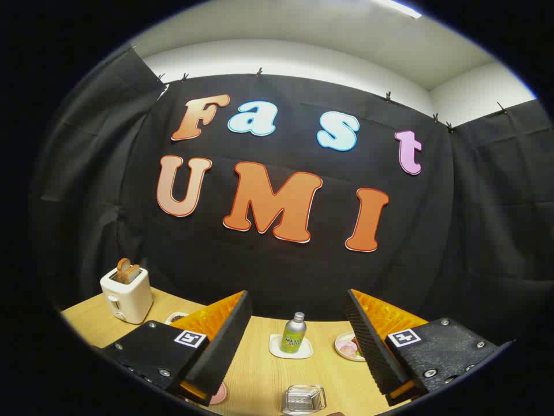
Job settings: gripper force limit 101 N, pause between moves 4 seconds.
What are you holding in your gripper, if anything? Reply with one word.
Nothing

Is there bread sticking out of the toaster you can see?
Yes, there is.

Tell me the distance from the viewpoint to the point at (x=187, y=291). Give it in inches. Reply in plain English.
The point at (x=187, y=291) sits about 30.7 in away.

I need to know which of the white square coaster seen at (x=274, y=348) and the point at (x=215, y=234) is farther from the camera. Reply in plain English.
The point at (x=215, y=234) is the farther one.

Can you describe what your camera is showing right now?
A wide fisheye view shows my two gripper fingers over a wooden table with a toaster, a bottle and some dishes, in front of a black cloth backdrop with large colourful letters.

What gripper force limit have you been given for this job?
101 N

